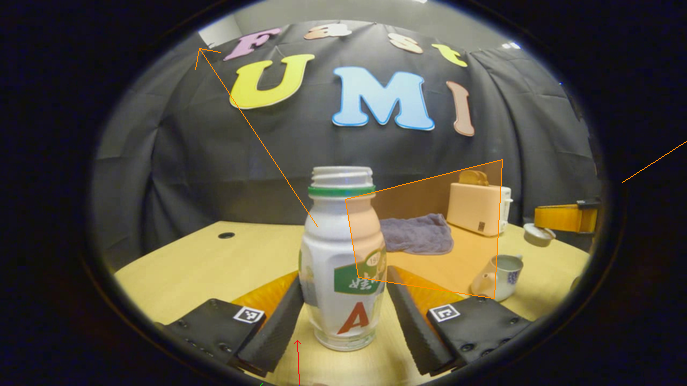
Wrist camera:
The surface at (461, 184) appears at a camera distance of 20.4 inches.
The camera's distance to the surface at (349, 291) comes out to 3.5 inches.
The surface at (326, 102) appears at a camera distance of 19.8 inches.
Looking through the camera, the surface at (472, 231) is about 18.3 inches away.
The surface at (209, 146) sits 18.2 inches from the camera.
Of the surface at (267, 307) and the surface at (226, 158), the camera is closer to the surface at (267, 307).
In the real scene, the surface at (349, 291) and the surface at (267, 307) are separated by 2.1 inches, point to point.
